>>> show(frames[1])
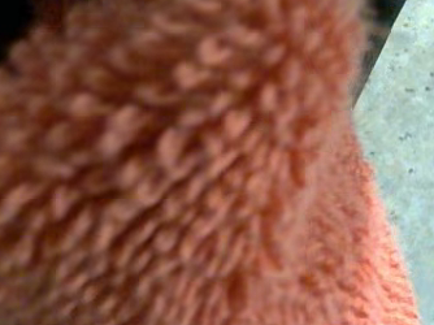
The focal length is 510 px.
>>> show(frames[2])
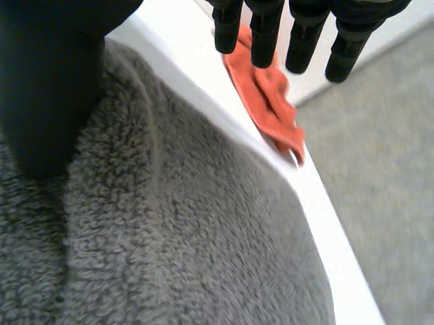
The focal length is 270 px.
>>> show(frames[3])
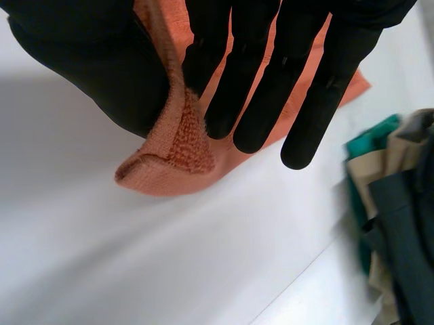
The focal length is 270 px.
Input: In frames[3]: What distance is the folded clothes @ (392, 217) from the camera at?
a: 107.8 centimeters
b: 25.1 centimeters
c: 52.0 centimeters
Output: b
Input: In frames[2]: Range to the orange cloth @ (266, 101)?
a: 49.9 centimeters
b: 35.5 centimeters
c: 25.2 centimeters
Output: a
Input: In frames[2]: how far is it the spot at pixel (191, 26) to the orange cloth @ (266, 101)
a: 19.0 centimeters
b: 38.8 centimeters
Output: a
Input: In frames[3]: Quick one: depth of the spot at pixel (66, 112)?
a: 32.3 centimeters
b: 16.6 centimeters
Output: b
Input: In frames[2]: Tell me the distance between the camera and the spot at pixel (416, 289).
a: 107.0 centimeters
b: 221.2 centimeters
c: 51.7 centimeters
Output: c
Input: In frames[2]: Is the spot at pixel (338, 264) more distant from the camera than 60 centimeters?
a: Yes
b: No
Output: b
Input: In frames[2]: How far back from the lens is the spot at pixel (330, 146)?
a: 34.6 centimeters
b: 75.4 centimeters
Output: b
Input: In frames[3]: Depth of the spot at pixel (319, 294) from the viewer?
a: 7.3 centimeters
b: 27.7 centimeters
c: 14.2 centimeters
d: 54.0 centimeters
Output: b
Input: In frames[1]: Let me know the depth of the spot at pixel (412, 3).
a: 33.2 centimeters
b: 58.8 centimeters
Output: b
